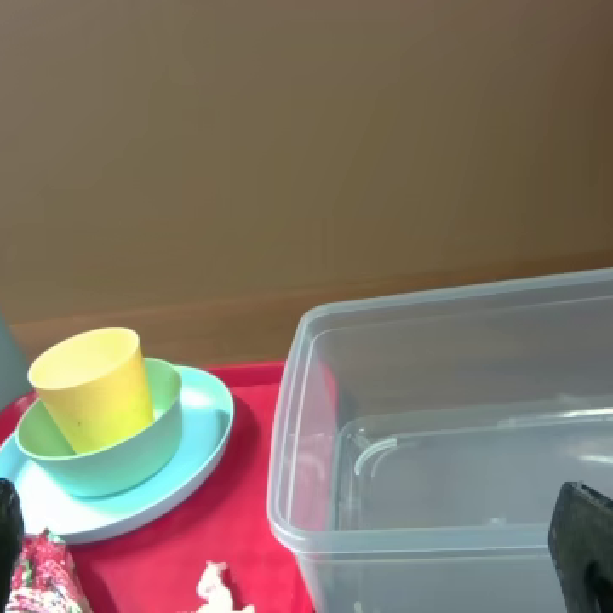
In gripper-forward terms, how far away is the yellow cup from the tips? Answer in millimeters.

229 mm or so.

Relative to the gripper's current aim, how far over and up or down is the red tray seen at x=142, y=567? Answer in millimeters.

84 mm to the left and 199 mm down in the gripper's own frame.

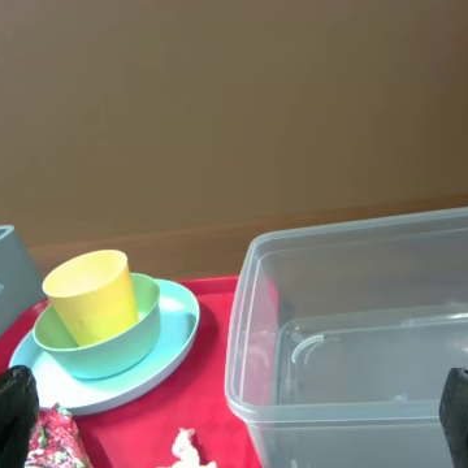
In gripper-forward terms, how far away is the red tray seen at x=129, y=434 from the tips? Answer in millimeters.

152 mm or so.

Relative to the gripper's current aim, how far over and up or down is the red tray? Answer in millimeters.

84 mm to the left and 198 mm down in the gripper's own frame.

